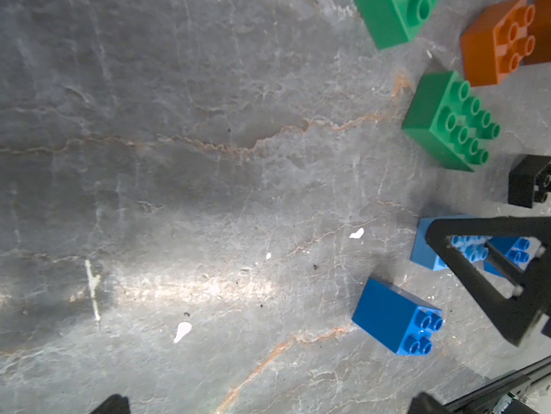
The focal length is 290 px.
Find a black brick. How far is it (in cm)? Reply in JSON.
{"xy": [531, 181], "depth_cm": 24.6}
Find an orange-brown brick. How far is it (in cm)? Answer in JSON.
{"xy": [498, 41], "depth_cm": 16.7}
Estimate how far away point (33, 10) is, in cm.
8.6
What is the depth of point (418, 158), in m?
0.191
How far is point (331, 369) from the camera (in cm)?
21.3
